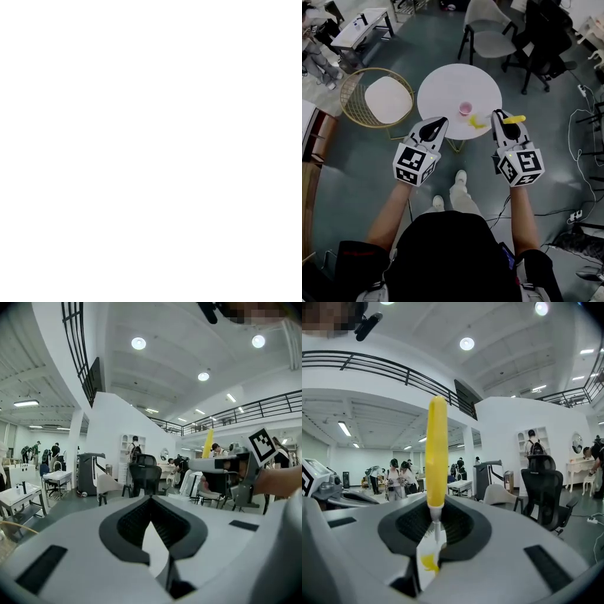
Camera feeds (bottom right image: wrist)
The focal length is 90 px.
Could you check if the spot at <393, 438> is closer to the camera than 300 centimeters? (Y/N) N
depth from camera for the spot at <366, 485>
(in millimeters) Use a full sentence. The distance between the lens and the spot at <366, 485> is 3797 millimeters.
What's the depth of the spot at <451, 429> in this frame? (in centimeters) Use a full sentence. In this image, the depth of the spot at <451, 429> is roughly 395.1 centimeters.
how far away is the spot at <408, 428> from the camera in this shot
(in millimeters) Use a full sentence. Along the camera's viewing axis, the spot at <408, 428> is 2984 millimeters out.
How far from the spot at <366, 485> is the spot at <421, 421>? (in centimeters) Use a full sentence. The estimated distance from the spot at <366, 485> to the spot at <421, 421> is 545.3 centimeters.
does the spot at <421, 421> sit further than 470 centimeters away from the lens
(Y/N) N
